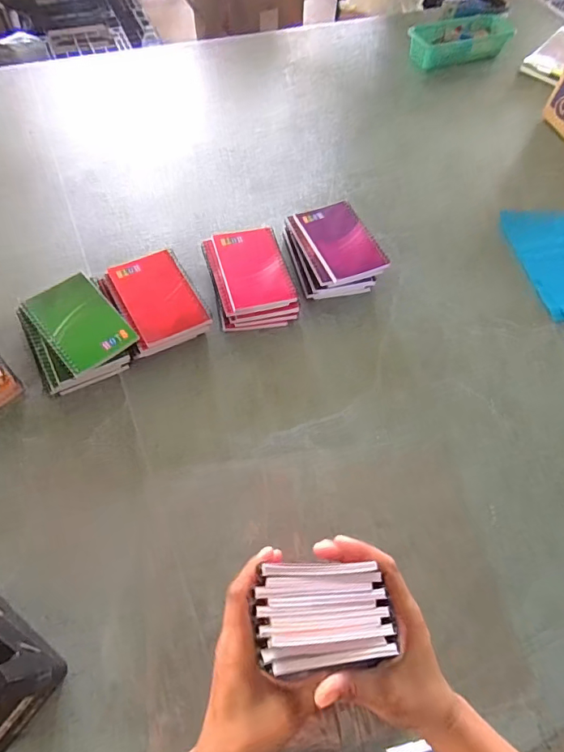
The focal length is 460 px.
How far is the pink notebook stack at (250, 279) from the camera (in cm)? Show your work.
Opposite edges: (239, 231), (264, 329)
True size ≈ 13.0 cm
Size in the image = √((264 − 239)² + (329 − 231)²) = 101 px
Distance from the camera = focal length × true size / size in the image = 460 × 13.0 / 101 = 59.2 cm
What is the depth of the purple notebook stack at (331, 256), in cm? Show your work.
Opposite edges: (298, 281), (388, 257)
True size ≈ 12.5 cm
Size in the image = √((388 − 298)² + (281 − 257)²) = 93 px
Distance from the camera = focal length × true size / size in the image = 460 × 12.5 / 93 = 61.8 cm
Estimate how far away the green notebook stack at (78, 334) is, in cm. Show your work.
Opposite edges: (62, 281), (99, 381)
True size ≈ 12.5 cm
Size in the image = √((99 − 62)² + (381 − 281)²) = 107 px
Distance from the camera = focal length × true size / size in the image = 460 × 12.5 / 107 = 53.7 cm
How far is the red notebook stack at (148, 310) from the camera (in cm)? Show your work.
Opposite edges: (130, 260), (174, 346)
True size ≈ 11.9 cm
Size in the image = √((174 − 130)² + (346 − 260)²) = 97 px
Distance from the camera = focal length × true size / size in the image = 460 × 11.9 / 97 = 56.4 cm
